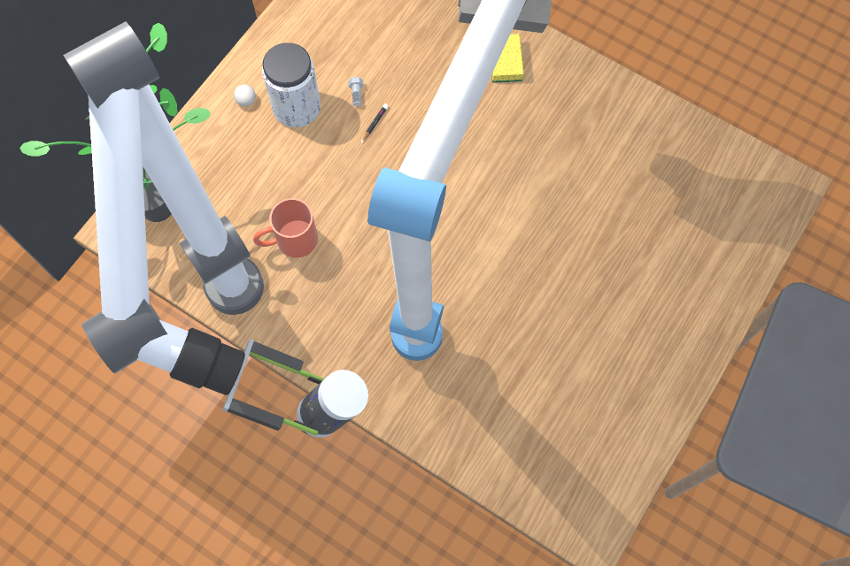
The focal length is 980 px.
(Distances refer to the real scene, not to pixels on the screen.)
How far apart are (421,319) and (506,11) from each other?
498 millimetres

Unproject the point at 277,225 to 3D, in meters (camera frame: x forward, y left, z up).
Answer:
(1.713, 0.256, 0.101)

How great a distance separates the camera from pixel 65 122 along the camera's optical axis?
2146mm

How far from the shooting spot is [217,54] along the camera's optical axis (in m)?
2.565

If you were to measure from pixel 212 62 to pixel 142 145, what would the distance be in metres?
1.380

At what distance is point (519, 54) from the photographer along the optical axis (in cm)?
184.0

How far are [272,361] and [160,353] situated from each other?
5.87 inches

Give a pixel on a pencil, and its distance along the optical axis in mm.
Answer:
[375, 121], 1811 mm

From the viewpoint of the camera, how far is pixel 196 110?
1582mm

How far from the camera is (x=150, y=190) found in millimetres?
1686

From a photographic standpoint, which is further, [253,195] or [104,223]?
[253,195]

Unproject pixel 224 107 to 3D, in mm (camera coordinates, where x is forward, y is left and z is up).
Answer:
(1830, 373, 327)

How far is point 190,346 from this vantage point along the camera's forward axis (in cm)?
124.4

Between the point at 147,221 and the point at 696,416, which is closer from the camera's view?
the point at 696,416

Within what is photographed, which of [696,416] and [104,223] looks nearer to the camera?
[104,223]

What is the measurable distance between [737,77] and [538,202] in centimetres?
120.7

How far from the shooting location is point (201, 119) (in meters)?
1.582

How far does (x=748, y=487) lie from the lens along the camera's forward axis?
6.143ft

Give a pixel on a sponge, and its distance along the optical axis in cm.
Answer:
[510,62], 183.4 cm
